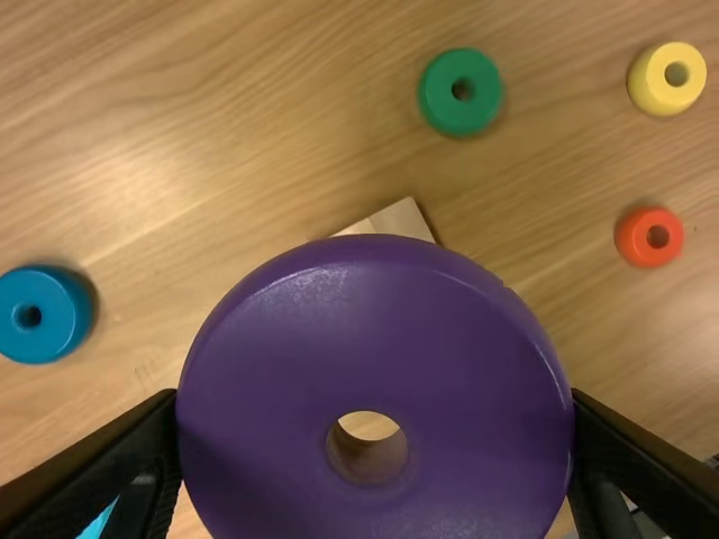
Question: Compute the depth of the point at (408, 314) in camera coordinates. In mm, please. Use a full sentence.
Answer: The point at (408, 314) appears at a camera distance of 73 mm.

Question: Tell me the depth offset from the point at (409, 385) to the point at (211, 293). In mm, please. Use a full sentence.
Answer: The distance from the camera to the point at (211, 293) exceeds that to the point at (409, 385) by 235 mm.

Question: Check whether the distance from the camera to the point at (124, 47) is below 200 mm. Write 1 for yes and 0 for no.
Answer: 0

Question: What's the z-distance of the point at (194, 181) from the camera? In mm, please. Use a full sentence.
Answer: The camera's distance to the point at (194, 181) comes out to 306 mm.

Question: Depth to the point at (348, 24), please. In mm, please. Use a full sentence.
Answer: Looking through the camera, the point at (348, 24) is about 305 mm away.

